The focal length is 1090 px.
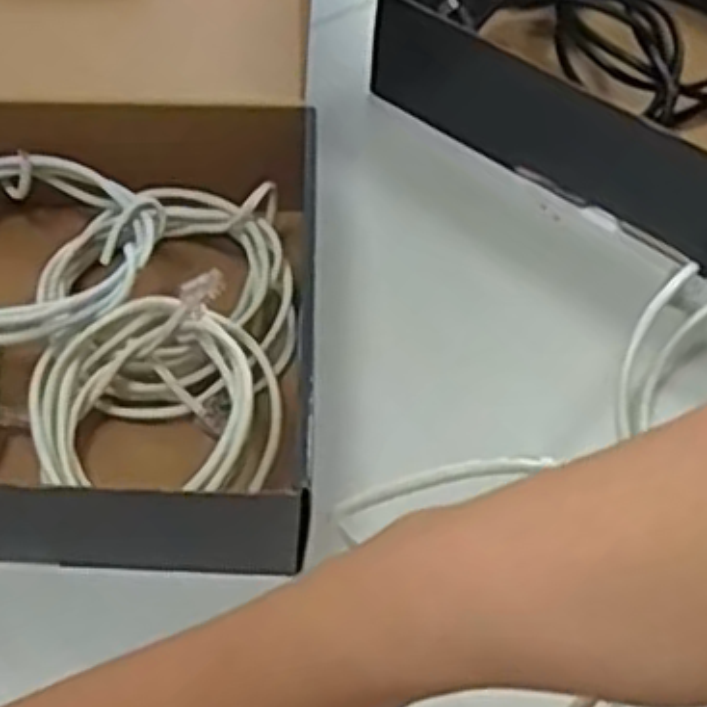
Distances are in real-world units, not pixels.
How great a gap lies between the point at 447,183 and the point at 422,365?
143mm

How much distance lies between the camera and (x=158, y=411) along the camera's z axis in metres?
0.536

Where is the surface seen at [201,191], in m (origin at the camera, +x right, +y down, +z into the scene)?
(-0.084, -0.088, 0.591)

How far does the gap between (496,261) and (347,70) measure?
16.9cm

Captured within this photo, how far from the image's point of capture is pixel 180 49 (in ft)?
2.388

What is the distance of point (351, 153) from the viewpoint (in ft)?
2.183

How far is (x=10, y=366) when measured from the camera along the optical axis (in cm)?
52.2

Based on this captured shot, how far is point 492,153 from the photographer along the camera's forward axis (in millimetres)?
675

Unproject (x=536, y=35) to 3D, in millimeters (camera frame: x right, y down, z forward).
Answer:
(116, -207, 737)

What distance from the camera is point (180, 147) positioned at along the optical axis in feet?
1.932

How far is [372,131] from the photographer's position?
0.685 meters

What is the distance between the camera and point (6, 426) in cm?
52.5

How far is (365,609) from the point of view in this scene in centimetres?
25.3

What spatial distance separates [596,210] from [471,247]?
0.075 metres

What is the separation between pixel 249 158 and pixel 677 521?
397 millimetres

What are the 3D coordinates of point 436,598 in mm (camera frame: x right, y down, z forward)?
(18, 54, 247)

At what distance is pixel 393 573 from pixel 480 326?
36.4 centimetres

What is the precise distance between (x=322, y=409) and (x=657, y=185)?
0.247 meters
